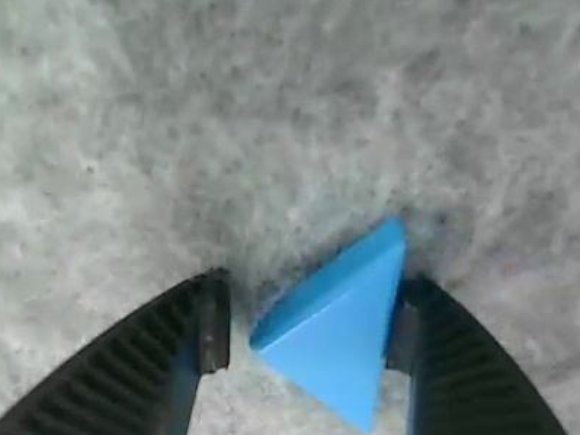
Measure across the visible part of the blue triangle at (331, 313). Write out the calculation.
True span ≈ 2.0 cm
Opposite edges: (274, 303), (390, 325)
Span in the image = √((390 − 274)² + (325 − 303)²) = 118 px
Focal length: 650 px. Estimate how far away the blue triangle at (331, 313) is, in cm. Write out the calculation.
Distance from the camera = focal length × true span / span in the image = 650 × 2.0 / 118 = 11.0 cm
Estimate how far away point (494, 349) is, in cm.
10.3
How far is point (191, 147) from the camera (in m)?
0.10
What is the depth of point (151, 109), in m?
0.10
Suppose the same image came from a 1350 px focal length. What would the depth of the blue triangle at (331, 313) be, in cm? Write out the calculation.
Distance from the camera = focal length × true span / span in the image = 1350 × 2.0 / 118 = 22.9 cm
